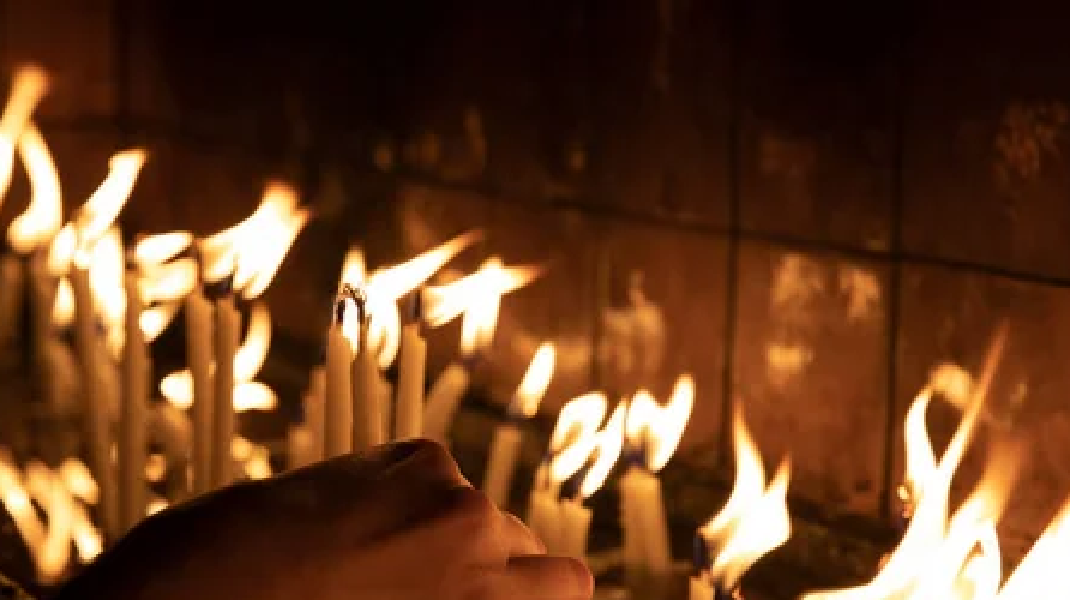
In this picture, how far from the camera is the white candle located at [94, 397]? 129 cm.
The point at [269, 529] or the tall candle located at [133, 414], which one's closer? The point at [269, 529].
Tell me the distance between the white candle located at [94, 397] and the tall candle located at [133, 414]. 9 cm.
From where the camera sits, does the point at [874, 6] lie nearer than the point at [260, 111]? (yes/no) Yes.
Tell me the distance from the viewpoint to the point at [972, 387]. 121 cm.
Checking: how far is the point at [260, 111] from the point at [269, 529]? 91 cm.
